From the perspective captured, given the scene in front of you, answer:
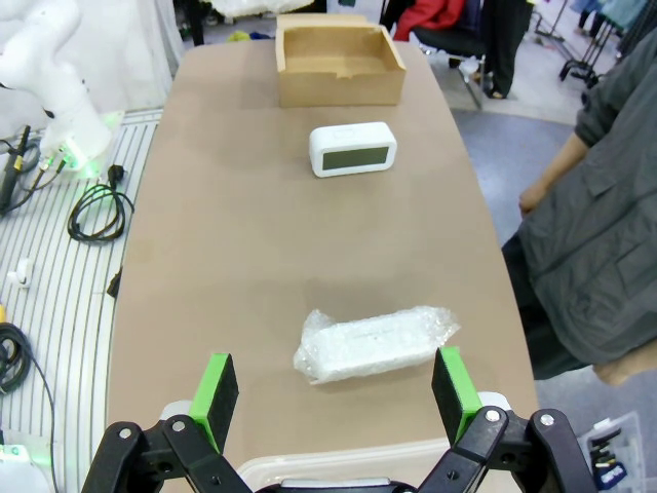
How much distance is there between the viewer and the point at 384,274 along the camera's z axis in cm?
53.5

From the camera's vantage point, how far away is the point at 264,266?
531 millimetres

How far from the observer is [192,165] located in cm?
61.5

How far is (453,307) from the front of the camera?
1.692 feet

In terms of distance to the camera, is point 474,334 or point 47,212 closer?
point 474,334

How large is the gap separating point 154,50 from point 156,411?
188.9cm

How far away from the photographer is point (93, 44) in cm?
141.3

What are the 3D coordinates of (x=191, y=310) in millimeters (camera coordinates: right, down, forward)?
(-191, 78, 491)

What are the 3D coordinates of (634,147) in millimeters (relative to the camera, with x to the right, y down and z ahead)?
(467, -163, 418)

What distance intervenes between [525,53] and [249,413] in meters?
3.43

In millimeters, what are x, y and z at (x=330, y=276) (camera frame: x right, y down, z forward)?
(1, 32, 528)

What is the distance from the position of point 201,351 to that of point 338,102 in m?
0.52

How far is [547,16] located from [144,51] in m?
4.19

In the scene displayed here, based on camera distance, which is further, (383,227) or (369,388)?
(383,227)

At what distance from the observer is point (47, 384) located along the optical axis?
53.1 cm

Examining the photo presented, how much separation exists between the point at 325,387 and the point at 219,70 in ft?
2.30

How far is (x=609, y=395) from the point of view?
1.30 m

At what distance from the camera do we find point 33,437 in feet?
1.54

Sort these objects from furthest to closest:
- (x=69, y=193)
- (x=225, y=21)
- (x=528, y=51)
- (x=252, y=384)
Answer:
(x=528, y=51), (x=225, y=21), (x=69, y=193), (x=252, y=384)

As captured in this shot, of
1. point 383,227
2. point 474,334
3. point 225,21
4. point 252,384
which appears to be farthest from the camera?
point 225,21

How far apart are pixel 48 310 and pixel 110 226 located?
0.729ft

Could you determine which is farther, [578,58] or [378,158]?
[578,58]

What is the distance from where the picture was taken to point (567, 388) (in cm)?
132.5
